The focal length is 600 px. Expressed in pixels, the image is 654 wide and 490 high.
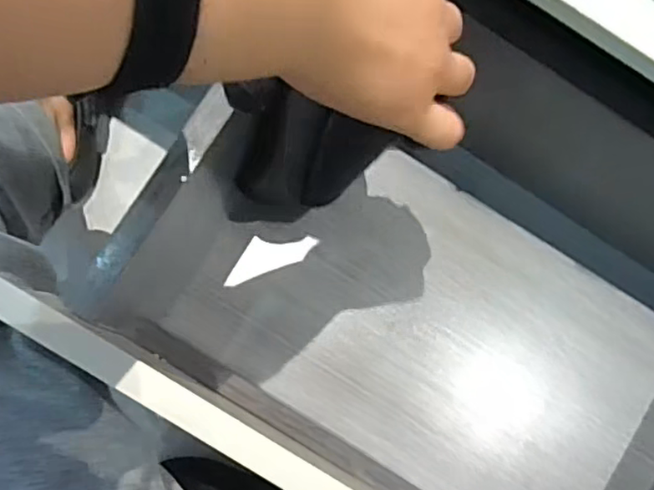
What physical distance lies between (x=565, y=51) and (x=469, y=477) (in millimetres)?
318

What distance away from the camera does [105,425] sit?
14.41 inches

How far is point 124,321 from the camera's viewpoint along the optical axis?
1.398 ft

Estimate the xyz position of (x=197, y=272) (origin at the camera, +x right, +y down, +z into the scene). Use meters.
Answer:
(-0.102, 0.027, 0.484)

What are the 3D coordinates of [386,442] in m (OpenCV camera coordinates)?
(0.049, 0.163, 0.465)

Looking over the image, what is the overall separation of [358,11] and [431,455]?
34.8 cm

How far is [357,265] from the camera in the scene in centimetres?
50.4

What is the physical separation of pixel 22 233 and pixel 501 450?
41.0cm

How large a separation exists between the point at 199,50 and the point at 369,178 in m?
0.321

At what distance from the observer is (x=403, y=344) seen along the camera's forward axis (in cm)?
48.8

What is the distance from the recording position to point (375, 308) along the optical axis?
49.0 centimetres

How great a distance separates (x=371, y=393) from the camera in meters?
0.474

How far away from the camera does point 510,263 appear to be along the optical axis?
1.683 ft

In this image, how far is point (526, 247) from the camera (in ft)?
1.698

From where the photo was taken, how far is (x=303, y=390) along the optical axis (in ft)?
1.543

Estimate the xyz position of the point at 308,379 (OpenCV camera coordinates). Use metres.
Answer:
(-0.014, 0.112, 0.472)
